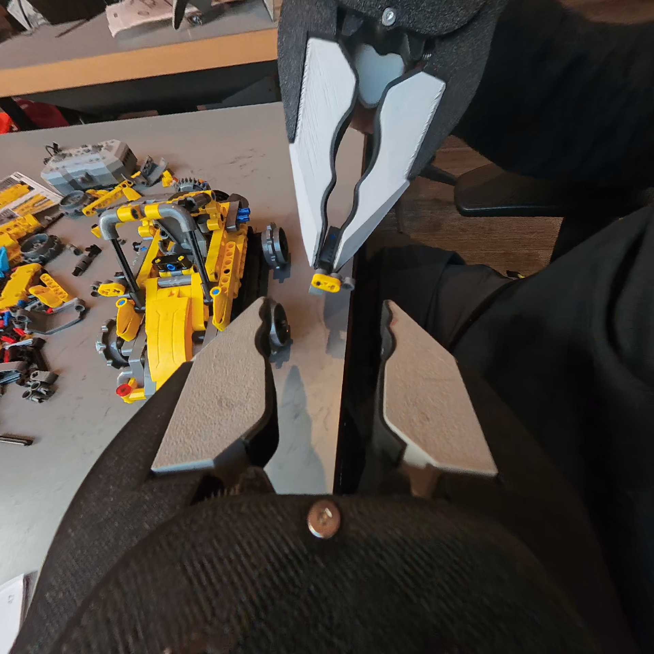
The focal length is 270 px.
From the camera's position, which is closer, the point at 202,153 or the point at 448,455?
the point at 448,455

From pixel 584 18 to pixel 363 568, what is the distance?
32.7cm

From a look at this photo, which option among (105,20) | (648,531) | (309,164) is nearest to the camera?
(648,531)

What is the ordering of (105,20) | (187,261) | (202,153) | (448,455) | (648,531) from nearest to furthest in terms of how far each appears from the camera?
1. (448,455)
2. (648,531)
3. (187,261)
4. (202,153)
5. (105,20)

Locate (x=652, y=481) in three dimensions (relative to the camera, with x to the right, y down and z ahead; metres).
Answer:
(0.109, 0.052, 0.092)

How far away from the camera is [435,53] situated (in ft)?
0.393

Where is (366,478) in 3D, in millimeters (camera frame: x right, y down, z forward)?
(37, 141, 256)

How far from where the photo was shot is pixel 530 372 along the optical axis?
15.4 centimetres

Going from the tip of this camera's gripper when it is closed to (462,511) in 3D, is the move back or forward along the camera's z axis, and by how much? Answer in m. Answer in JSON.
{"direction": "back", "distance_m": 0.101}

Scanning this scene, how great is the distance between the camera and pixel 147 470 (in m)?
0.061

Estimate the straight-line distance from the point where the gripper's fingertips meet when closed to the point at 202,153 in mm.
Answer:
366

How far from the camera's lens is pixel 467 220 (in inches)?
45.68

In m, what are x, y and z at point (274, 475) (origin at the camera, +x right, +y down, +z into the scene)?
(-0.032, 0.089, 0.164)

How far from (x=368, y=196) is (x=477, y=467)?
129 mm

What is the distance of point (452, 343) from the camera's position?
0.272 metres

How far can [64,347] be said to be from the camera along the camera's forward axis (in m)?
0.236

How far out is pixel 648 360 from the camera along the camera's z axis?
4.26 inches

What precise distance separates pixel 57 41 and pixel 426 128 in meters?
0.780

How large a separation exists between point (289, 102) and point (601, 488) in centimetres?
21.2

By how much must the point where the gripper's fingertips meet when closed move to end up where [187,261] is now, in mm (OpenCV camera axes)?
(-92, -28, 29)

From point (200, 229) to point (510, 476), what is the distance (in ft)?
0.712

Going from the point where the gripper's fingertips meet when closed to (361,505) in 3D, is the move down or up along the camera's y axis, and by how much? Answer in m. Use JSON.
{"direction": "down", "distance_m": 0.049}

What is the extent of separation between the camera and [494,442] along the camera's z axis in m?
0.067

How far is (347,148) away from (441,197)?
110.5 cm

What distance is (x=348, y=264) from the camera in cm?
24.2

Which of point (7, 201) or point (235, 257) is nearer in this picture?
point (235, 257)

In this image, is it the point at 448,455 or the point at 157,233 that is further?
the point at 157,233
